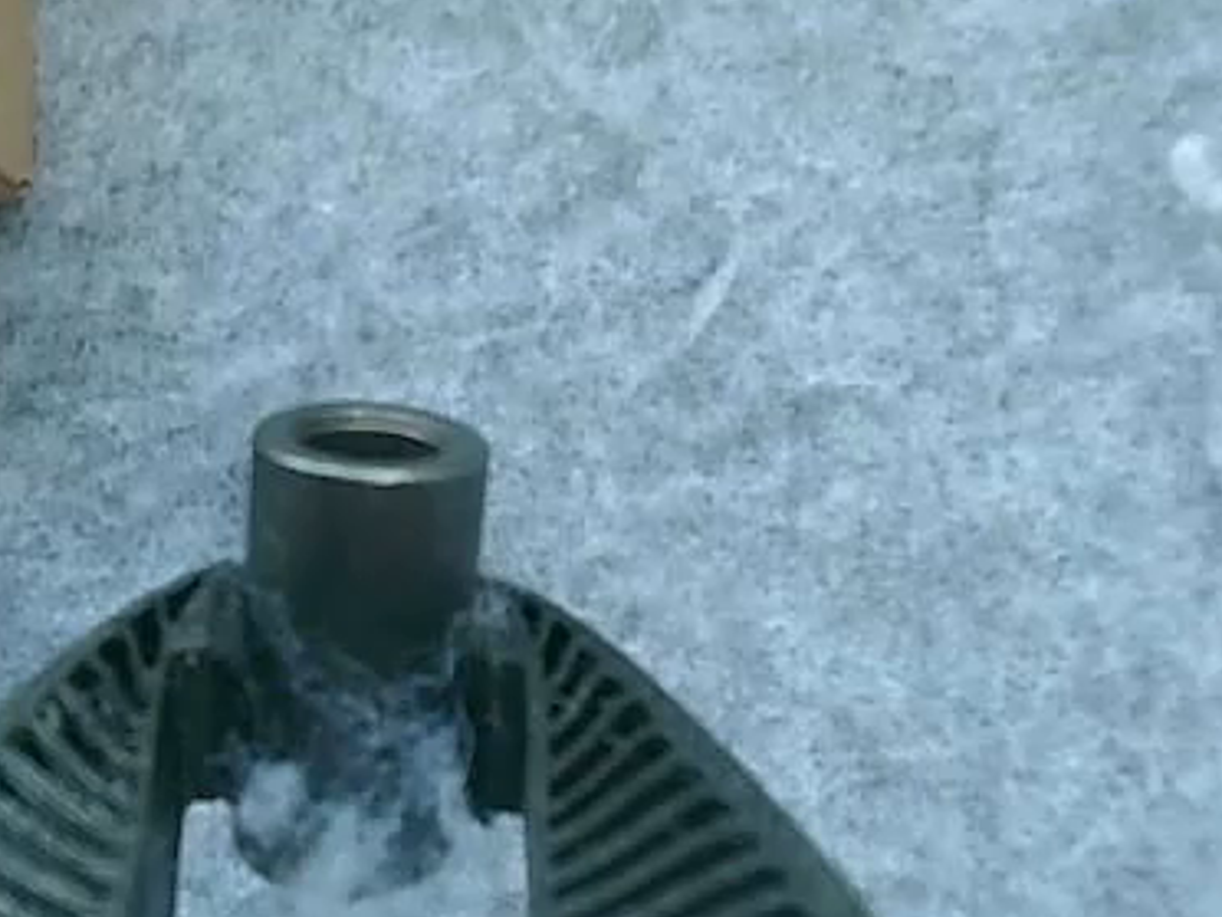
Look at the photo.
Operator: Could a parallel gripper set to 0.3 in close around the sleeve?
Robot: no
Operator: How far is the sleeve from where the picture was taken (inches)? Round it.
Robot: roughly 4 in
